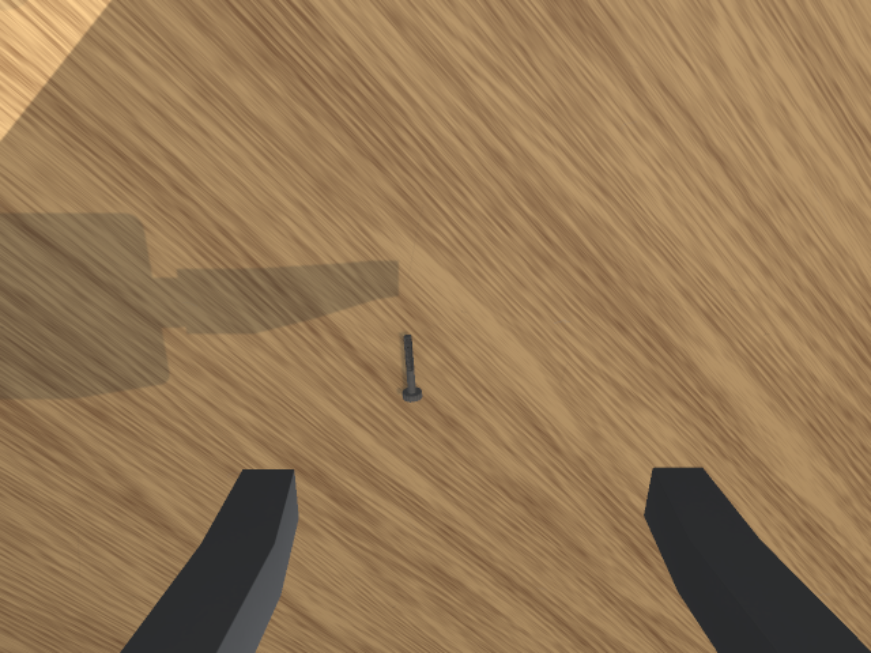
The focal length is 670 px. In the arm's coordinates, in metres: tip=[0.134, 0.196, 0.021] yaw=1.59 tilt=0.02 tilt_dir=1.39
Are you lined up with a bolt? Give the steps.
Bolt: at (411, 391)
Where the gripper would land: (440, 260)
Error right in the picture: about -0.010 m
Error up in the picture: about -0.048 m
Picture right, in the arm's axes = (cos(yaw), sin(yaw)) = (cos(1.59), sin(1.59)) = (-0.019, 1.000)
Picture up, in the arm's axes = (-sin(yaw), cos(yaw)) = (-1.000, -0.019)
Move = error right * picture right + error up * picture up = -0.010 * (-0.019, 1.000) + (-0.048) * (-1.000, -0.019) = (0.048, -0.009) m
Target = tip + move = (0.134, 0.196) + (0.048, -0.009) = (0.182, 0.187) m
Length of the move = sqrt(0.048^2 + (-0.009)^2) = 0.049 m
Lined up (within 0.02 m)? 0.049 >= 0.02, so no
